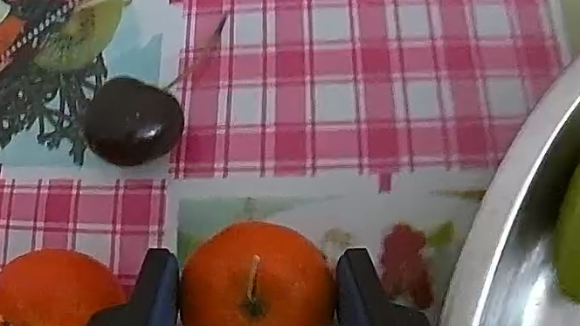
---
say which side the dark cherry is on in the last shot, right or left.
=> left
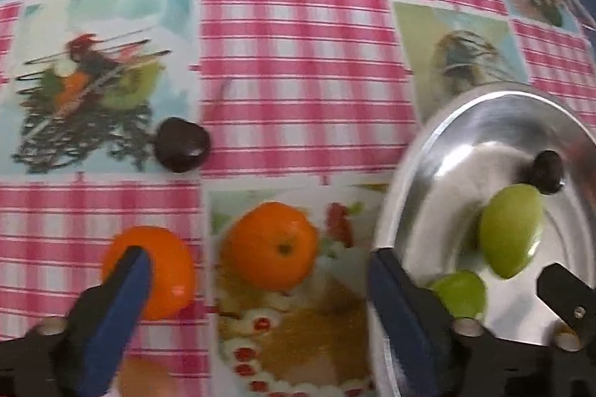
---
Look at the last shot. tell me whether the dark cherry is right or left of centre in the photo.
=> left
